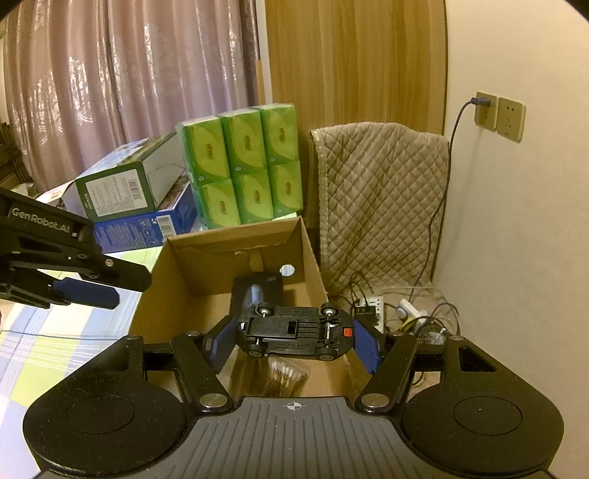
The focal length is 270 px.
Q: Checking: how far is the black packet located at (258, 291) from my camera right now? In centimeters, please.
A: About 41.0cm.
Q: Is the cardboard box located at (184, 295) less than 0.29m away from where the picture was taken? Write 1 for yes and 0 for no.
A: 0
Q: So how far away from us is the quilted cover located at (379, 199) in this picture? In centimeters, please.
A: About 73.5cm.
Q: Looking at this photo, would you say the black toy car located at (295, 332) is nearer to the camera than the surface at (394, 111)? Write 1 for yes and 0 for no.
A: 1
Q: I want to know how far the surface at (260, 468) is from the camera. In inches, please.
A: About 1.5in.
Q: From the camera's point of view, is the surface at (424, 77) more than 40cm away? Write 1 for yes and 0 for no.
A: 1
